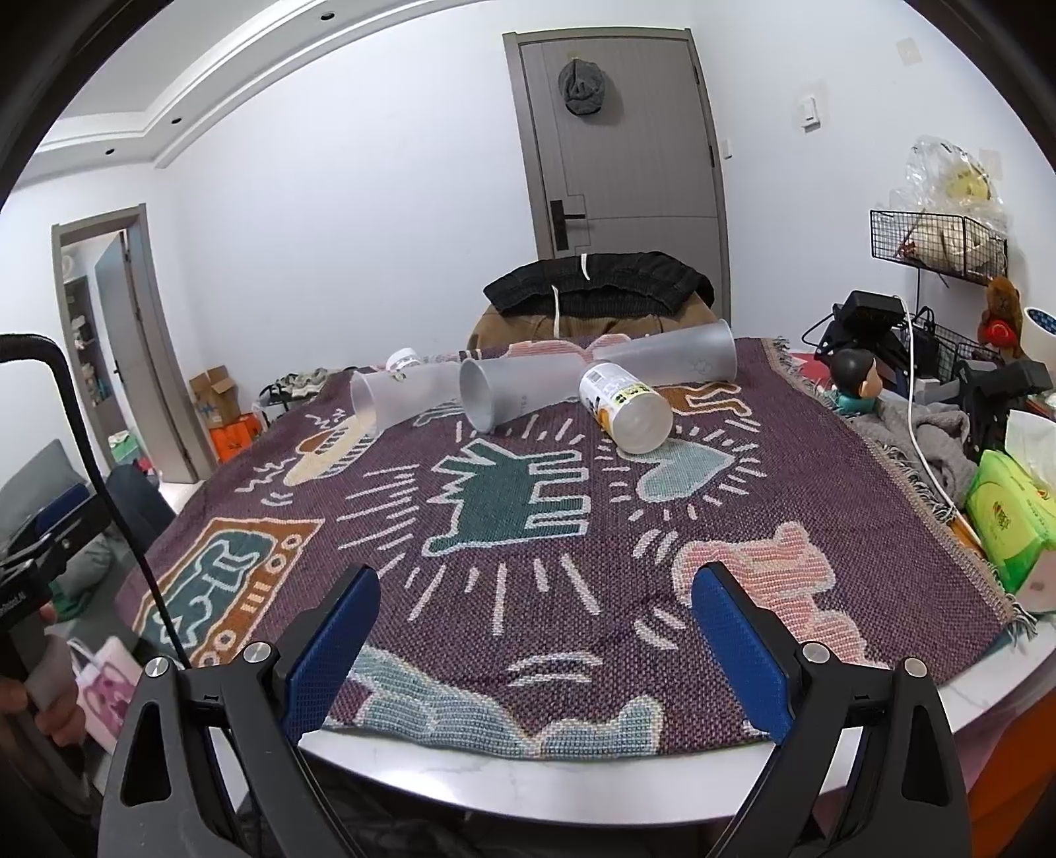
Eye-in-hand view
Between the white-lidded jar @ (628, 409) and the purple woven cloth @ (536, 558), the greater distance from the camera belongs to the white-lidded jar.
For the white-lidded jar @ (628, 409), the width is 5.5 centimetres.
